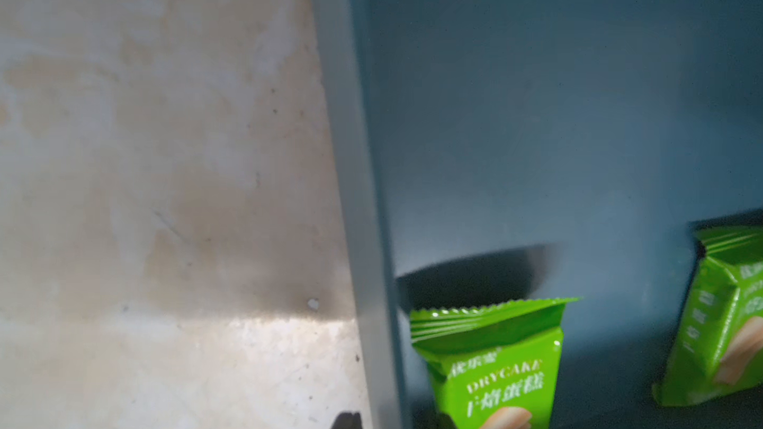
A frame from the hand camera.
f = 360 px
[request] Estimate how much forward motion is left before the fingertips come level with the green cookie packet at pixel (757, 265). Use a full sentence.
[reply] To be level with the green cookie packet at pixel (757, 265), the gripper must still advance 3.9 cm.
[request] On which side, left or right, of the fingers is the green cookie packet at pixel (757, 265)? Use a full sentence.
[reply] Relative to the gripper, the green cookie packet at pixel (757, 265) is on the right.
